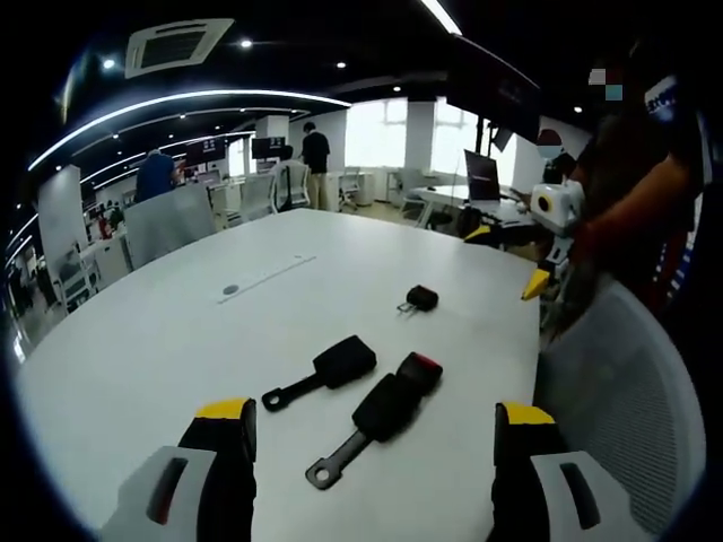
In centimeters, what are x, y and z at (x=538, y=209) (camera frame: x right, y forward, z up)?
(25.5, 28.9, 12.2)

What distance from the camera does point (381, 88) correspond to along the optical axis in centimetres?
361.0

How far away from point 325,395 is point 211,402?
15.5 cm

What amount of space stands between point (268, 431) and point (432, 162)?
15.182 feet

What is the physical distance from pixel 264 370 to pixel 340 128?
5708 mm

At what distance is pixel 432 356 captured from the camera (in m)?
0.327

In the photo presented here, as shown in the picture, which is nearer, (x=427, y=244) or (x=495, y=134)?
(x=427, y=244)

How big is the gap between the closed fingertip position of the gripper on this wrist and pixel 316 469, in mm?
147

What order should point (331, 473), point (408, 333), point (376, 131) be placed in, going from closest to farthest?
point (331, 473) < point (408, 333) < point (376, 131)

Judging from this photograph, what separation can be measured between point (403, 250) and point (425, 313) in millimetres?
298

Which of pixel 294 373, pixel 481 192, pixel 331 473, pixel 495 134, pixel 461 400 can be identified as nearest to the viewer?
pixel 331 473

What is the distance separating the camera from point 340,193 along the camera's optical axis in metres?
3.998

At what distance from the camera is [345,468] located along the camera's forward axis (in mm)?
188

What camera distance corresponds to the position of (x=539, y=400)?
10.48 inches

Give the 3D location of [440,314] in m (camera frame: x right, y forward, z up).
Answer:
(0.120, 0.413, -0.047)

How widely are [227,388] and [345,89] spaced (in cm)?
536.4

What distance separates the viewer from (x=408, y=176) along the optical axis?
9.577 ft

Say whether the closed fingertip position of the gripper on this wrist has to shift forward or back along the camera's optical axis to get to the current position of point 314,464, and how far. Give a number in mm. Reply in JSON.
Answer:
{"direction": "forward", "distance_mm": 69}

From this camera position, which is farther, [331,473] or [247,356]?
[247,356]

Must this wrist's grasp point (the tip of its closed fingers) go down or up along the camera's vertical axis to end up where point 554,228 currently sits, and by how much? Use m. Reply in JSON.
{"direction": "up", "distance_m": 0.148}

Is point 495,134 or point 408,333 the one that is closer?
point 408,333

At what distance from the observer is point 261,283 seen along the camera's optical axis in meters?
0.486

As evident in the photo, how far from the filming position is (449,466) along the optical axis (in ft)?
0.610

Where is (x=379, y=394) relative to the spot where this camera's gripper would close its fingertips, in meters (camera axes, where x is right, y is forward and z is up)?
(0.003, 0.125, -0.056)

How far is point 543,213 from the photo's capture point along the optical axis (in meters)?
0.281

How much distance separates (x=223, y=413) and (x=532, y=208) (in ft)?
1.408

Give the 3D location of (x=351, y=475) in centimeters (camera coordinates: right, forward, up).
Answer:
(-2.0, 18.0, -18.3)
